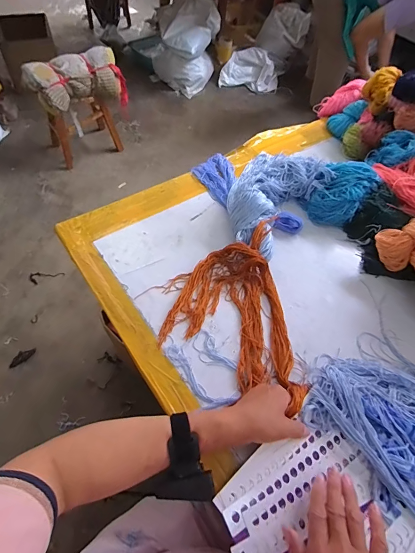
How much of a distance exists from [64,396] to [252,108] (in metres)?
2.059

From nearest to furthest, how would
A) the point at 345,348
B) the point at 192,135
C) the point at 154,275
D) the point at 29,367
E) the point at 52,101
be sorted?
the point at 345,348 → the point at 154,275 → the point at 29,367 → the point at 52,101 → the point at 192,135

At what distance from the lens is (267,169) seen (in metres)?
0.748

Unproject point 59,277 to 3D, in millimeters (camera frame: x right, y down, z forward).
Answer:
(-634, 3, 1395)

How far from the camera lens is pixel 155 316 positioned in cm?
57.3

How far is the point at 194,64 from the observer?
2218 millimetres

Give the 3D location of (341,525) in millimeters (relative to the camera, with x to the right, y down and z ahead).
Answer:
(152, 283, 372)

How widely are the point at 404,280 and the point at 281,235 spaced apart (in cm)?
26.0

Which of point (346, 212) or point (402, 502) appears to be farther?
point (346, 212)

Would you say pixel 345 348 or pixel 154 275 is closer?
pixel 345 348

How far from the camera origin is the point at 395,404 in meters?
0.496

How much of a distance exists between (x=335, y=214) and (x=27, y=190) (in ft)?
5.048

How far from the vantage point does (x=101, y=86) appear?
1.511 meters

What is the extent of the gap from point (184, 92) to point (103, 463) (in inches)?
95.46

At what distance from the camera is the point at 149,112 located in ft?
6.994

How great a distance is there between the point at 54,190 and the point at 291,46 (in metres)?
1.961

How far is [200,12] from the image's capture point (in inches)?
85.09

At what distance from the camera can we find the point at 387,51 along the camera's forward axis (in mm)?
1950

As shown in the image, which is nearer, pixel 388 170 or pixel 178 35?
pixel 388 170

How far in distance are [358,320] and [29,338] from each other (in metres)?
1.154

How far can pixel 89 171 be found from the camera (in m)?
1.749

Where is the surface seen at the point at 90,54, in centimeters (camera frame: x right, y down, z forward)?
(-53.9, -102.0, 150.0)

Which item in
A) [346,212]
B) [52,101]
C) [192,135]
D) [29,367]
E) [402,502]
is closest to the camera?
[402,502]
